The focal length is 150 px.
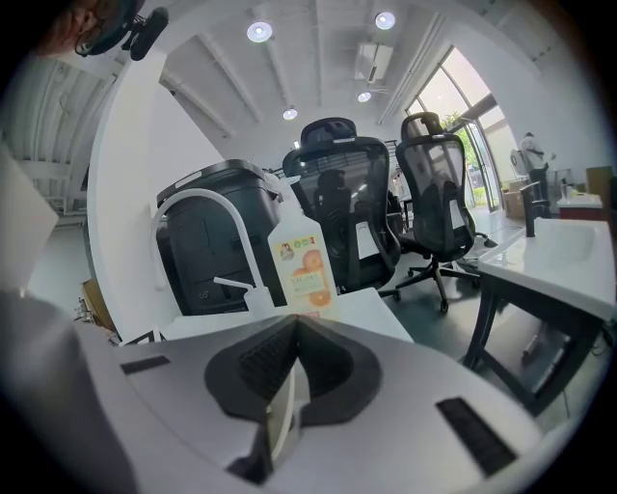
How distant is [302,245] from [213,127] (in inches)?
255.59

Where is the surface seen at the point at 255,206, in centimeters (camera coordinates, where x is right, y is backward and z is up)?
(-18.3, -55.0, 15.2)

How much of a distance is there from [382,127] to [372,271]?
6620mm

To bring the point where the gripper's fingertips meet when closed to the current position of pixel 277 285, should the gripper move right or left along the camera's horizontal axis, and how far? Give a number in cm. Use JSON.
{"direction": "left", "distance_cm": 9.3}

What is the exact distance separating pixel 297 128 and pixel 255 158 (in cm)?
190.1

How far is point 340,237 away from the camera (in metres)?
0.648

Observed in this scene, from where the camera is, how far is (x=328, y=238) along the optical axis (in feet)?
2.164

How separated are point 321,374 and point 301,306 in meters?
0.180

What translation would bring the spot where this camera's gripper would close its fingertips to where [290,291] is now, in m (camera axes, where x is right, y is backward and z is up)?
(-0.014, -0.148, -0.031)

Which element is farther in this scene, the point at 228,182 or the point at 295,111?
the point at 295,111

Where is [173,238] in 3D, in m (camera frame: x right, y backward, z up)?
(-0.577, -0.523, 0.030)

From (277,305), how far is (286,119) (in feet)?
19.159

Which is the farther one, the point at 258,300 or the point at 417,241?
the point at 417,241

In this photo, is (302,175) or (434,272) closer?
(302,175)

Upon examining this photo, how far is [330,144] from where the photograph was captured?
1.686 feet

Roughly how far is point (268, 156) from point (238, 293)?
5645mm

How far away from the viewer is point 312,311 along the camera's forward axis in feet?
0.827

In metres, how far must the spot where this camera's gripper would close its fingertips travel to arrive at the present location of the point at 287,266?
0.142

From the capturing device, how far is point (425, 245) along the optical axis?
709 mm

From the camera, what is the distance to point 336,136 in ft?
1.665

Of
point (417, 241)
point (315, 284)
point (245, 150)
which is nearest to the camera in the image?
point (315, 284)

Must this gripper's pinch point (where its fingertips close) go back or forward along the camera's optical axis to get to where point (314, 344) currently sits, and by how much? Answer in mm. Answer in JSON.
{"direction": "back", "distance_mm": 22}

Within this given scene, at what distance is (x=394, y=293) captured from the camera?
94.0 cm

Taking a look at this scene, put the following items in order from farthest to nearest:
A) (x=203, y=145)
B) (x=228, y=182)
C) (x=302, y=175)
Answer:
(x=203, y=145) > (x=302, y=175) > (x=228, y=182)

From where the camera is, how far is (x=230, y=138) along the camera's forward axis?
170.73 inches

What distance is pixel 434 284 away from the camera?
2.978ft

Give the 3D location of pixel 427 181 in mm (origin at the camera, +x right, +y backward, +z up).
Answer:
(679, -609, 345)
